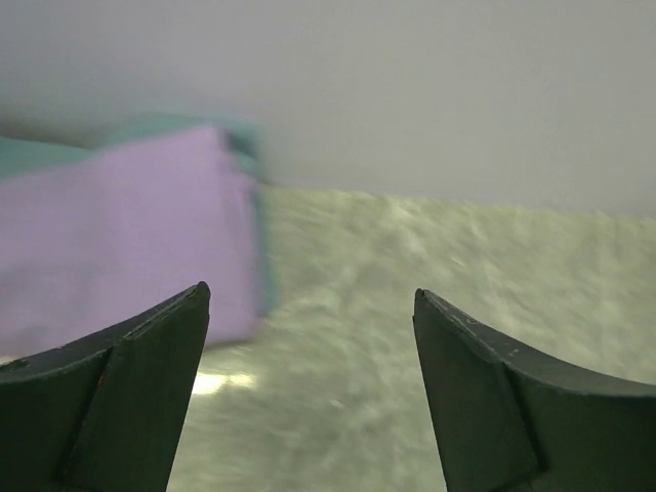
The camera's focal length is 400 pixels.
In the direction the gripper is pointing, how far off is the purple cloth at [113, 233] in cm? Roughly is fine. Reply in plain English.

The fingertips would draw even with the purple cloth after a forward move of 18cm.

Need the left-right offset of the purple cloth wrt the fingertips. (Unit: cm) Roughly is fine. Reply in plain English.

The left-right offset of the purple cloth with respect to the end effector is 21cm left.

